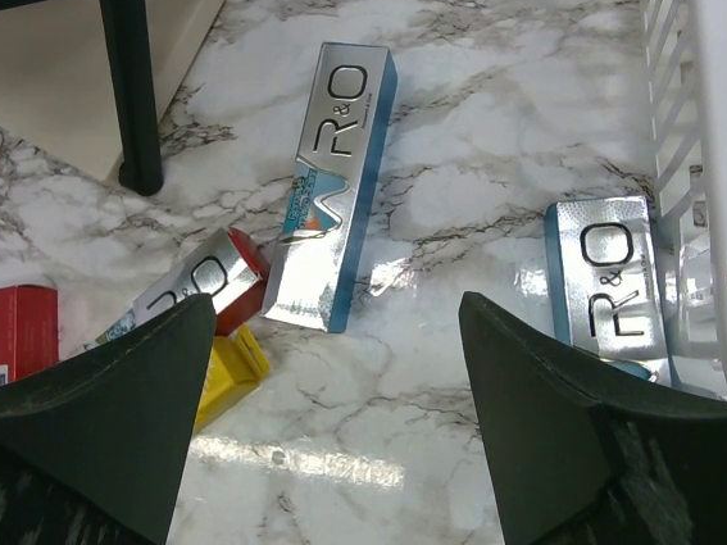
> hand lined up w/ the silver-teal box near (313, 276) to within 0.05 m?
no
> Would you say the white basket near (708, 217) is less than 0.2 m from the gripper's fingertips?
yes
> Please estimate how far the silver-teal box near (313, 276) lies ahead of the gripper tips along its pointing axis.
0.101 m
